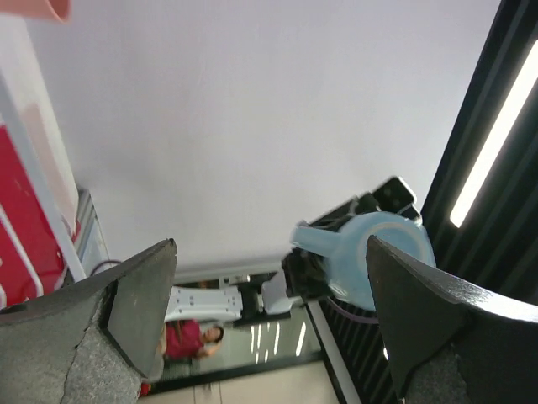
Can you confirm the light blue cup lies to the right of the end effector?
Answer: Yes
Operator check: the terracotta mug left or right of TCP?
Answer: left
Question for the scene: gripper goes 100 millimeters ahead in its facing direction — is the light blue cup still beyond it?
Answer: No
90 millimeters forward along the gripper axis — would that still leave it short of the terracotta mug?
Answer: Yes
